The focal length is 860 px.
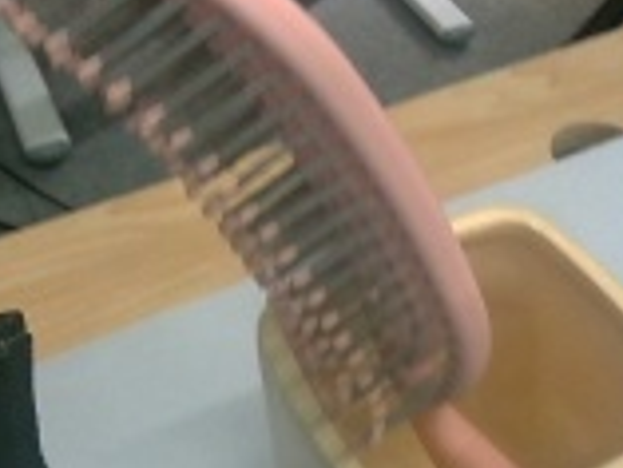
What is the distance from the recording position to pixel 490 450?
0.682 ft

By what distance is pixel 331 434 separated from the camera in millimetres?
174

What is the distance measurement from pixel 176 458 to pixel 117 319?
3.55 inches

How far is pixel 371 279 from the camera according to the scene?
0.140m

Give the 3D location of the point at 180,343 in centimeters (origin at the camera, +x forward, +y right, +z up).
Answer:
(33.7, -5.0, -4.3)

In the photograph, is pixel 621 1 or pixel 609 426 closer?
pixel 609 426

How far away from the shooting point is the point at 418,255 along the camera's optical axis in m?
0.133

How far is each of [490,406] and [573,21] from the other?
145.1 centimetres

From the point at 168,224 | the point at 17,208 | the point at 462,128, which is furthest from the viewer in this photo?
the point at 17,208

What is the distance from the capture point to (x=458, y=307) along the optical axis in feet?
0.457

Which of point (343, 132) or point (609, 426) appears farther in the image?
point (609, 426)

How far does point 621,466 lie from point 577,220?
0.222m

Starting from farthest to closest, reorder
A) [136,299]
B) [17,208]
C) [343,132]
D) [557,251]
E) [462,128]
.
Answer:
[17,208]
[462,128]
[136,299]
[557,251]
[343,132]

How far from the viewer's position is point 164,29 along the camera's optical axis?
11.8 centimetres

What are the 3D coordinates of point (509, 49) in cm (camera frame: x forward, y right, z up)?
(151.8, 34.9, 32.0)

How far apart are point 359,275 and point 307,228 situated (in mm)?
12

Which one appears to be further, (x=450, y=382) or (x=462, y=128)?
(x=462, y=128)

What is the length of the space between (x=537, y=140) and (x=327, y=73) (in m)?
0.351

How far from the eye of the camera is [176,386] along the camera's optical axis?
322 mm

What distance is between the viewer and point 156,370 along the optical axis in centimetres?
32.8

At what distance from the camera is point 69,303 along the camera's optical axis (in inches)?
14.99

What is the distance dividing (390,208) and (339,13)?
5.089 ft

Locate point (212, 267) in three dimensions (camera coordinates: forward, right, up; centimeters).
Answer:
(38.8, -4.3, -1.6)
